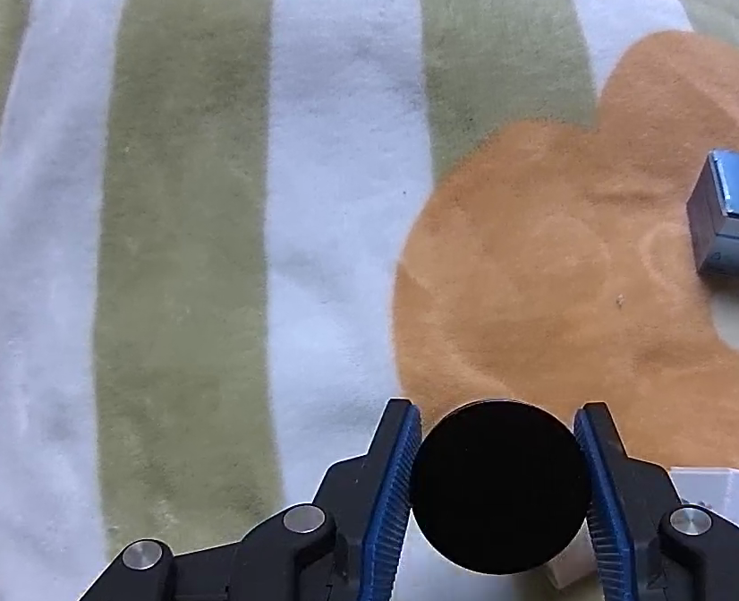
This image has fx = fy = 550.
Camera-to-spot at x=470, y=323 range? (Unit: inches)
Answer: 7.4 inches
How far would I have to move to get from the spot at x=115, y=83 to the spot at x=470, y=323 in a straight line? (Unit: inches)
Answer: 7.0 inches
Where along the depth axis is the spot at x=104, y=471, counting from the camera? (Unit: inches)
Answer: 6.9 inches
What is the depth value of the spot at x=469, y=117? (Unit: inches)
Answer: 8.3 inches
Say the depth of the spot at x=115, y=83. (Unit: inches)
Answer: 8.2 inches
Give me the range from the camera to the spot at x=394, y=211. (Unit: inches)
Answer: 8.0 inches
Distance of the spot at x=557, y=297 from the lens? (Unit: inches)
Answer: 7.3 inches
